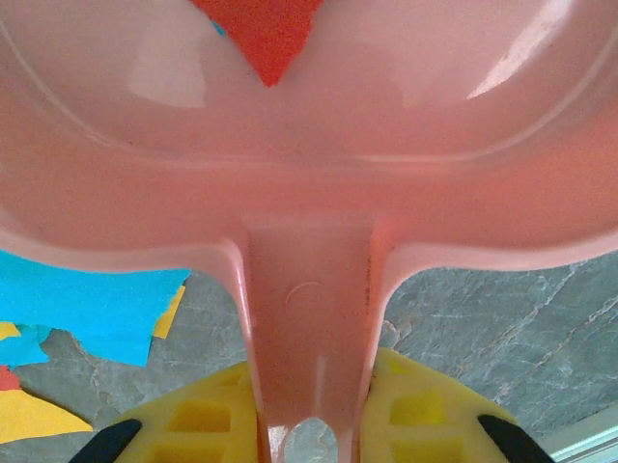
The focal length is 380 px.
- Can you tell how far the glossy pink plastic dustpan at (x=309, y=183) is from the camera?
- The camera is 81 mm from the glossy pink plastic dustpan at (x=309, y=183).
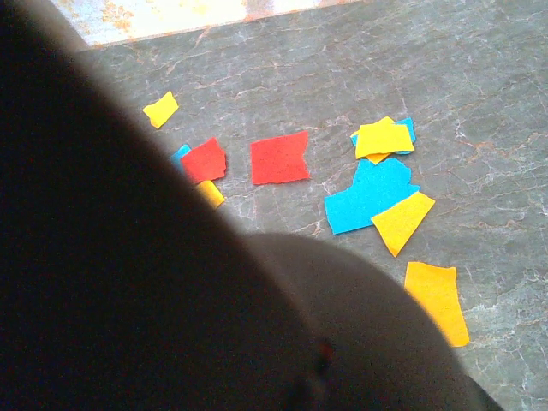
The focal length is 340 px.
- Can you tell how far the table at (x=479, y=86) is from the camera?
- The camera is 353 mm from the table at (x=479, y=86).
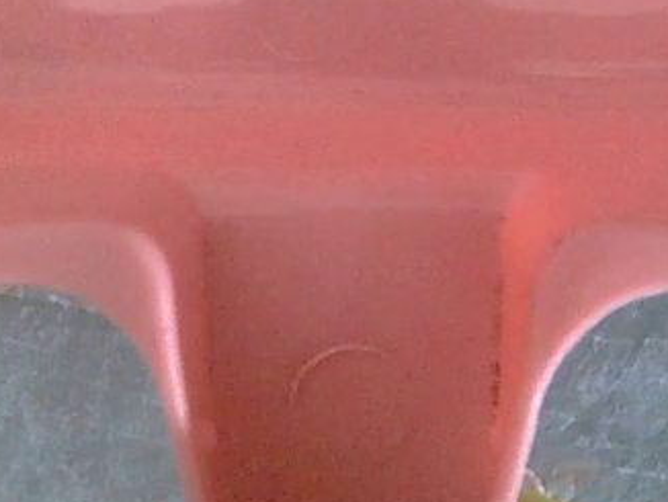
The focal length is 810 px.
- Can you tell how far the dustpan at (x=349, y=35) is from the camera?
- The camera is 78 mm from the dustpan at (x=349, y=35).
